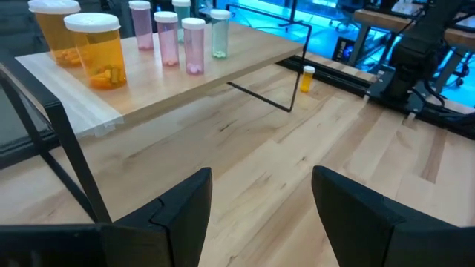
Which would survive longer if the image were gradually cropped from the left: the white cap at column 82, row 22 or the pink bottle at column 194, row 24?
Answer:
the pink bottle
From this camera angle, which side of the pink bottle at column 194, row 24 should you avoid searching to find the white cap at column 82, row 22: left or right?
Answer:
right
